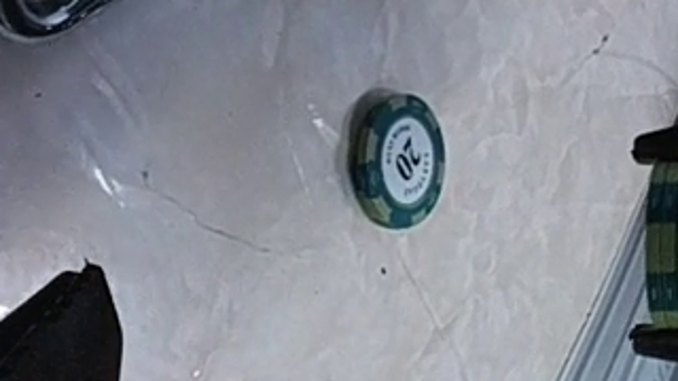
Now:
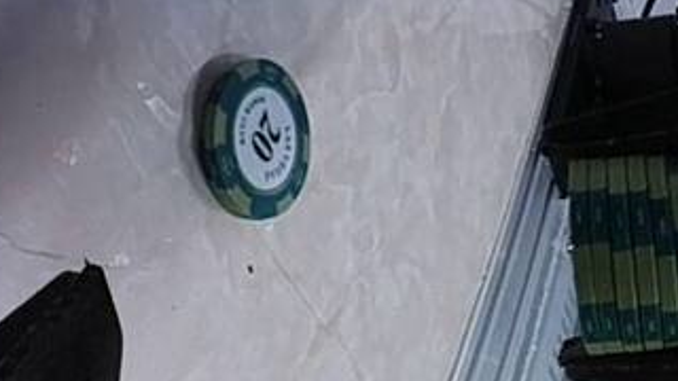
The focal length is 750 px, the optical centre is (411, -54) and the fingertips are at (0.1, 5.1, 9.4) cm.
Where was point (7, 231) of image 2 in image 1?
[194, 210]
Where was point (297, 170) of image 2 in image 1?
[432, 191]
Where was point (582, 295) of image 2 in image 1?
[649, 265]
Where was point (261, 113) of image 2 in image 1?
[406, 139]
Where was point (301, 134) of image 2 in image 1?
[438, 161]
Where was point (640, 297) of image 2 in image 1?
out of view
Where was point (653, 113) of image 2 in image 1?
out of view
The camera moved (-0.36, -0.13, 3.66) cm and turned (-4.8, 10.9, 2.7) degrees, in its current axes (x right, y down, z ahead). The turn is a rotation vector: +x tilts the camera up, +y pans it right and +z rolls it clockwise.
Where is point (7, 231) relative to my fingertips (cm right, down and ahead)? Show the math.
Match in image 1: (194, 210)
Lens distortion: too large to triangulate
Depth by eye ≈ 11.5 cm
Right of the camera ≈ -7.3 cm
Down from the camera ≈ 5.2 cm
From the fingertips = (right, down, depth) - fingertips = (-7.3, 5.2, 11.5) - (0.1, 5.1, 9.4) = (-7.4, 0.1, 2.1) cm
Between the fingers? no
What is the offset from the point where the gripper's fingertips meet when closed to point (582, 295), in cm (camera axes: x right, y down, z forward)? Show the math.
Match in image 1: (649, 265)
Lens distortion: too large to triangulate
Depth by eye ≈ 11.5 cm
Right of the camera ≈ 2.9 cm
Down from the camera ≈ 5.9 cm
From the fingertips = (right, down, depth) - fingertips = (2.9, 5.9, 11.5) - (0.1, 5.1, 9.4) = (2.8, 0.8, 2.1) cm
Between the fingers? maybe
